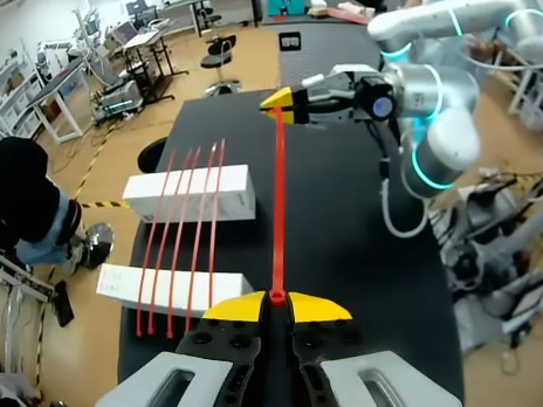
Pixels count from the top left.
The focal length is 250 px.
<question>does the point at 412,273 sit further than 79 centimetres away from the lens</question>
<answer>nope</answer>
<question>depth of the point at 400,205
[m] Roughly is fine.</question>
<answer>0.52</answer>
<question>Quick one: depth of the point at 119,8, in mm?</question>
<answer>3321</answer>
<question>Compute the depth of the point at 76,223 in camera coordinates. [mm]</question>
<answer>1130</answer>
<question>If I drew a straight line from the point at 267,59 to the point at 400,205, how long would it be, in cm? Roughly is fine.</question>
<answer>283</answer>
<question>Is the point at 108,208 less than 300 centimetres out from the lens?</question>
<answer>yep</answer>
